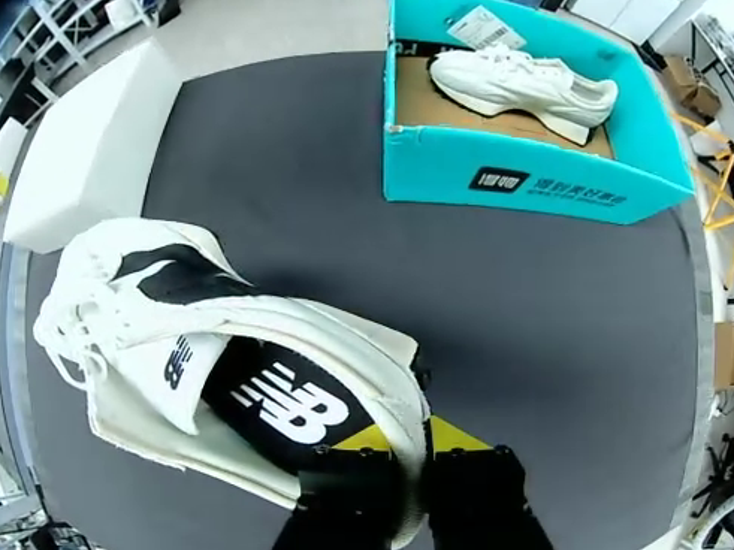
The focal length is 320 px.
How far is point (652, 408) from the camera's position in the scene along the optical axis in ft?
1.061

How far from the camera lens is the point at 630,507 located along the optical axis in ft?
0.950

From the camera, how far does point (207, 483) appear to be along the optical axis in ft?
1.097

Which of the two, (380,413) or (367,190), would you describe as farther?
(367,190)

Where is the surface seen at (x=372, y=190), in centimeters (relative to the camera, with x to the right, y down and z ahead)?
(0.6, -10.9, 39.7)

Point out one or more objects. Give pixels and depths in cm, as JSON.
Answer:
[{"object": "shoebox", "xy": [571, 196], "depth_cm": 32.0}]

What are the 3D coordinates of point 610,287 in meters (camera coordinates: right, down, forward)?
(0.358, 0.012, 0.363)

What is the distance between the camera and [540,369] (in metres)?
0.348

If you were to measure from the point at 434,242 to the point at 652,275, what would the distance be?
389 mm

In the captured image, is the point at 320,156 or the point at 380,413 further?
the point at 320,156

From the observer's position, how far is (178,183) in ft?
1.357

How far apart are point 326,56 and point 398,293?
42.8 centimetres

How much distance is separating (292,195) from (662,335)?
0.627 meters

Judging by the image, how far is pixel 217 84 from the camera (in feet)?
1.473

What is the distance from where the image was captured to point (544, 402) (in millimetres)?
340

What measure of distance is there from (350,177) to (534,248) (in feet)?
0.862

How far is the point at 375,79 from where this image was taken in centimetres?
43.3
